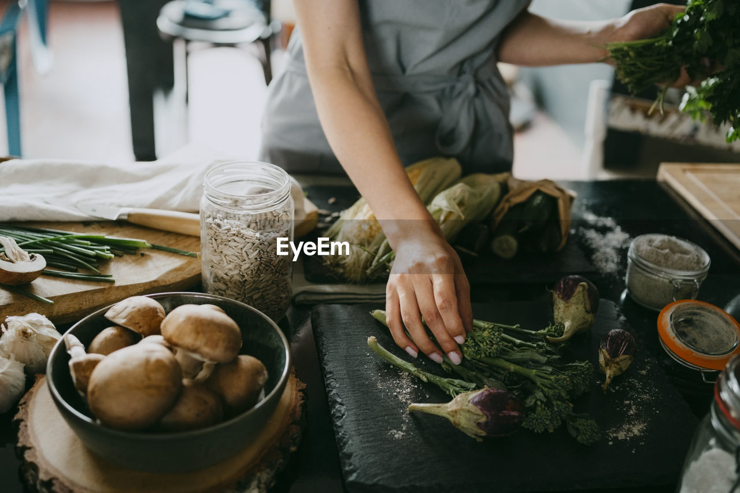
Which sits further from the lens, the glass mason jar at (246, 234) or the dark ceramic bowl at (180, 441)? Tell me briefly. Answer: I think the glass mason jar.
What's the camera depth reading for the bowl of mushrooms at (169, 379)? Tell me briefly. Answer: Close to 76.3 cm.
Which is nearer in depth, the corn husk at (452, 211) or the wooden tree trunk slice? Tell me briefly. Answer: It looks like the wooden tree trunk slice is nearer.
From this vantage point, how far off is the surface at (508, 362)? Tell me briefly. Answer: Maybe 94.2 cm.
The surface at (446, 149) is how far from the corn husk at (452, 211)? Tell me briefly. Answer: Roughly 21.5 cm in a straight line.
Report the depth value at the surface at (320, 235). Tell me briefly. Answer: Approximately 122.8 cm.
what is distance of the surface at (16, 280) to the camera
Tell me briefly. Answer: Somewhere near 97.8 cm.
